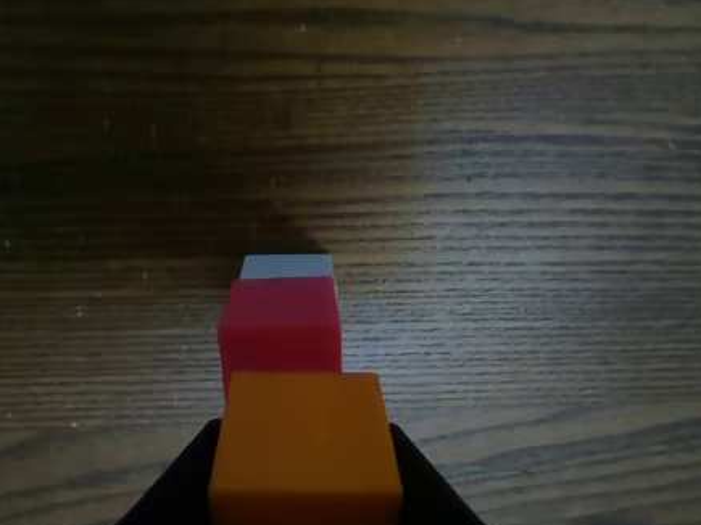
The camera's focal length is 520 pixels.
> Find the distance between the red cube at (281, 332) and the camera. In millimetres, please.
109mm.
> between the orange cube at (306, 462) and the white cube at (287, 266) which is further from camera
The white cube.
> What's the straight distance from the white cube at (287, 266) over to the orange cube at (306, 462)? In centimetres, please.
7.4cm.
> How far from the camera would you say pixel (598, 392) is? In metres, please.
0.183m.
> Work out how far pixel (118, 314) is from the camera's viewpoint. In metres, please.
0.157m.
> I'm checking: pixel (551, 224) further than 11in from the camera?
Nope.
